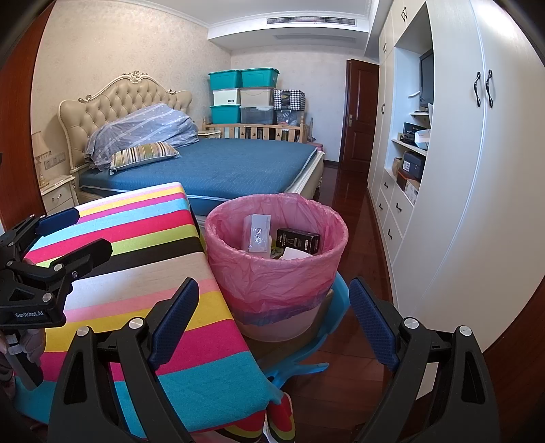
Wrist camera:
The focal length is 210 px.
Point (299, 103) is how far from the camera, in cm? Approximately 283.5 cm.
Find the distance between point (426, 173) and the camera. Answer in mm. 812 mm or so.
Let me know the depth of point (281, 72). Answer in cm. Depth: 331.6 cm.
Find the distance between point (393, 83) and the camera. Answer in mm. The camera is 1391 mm from point (393, 83).
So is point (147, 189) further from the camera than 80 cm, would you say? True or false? false
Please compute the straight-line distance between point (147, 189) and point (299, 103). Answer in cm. I'd say 300.9 cm.
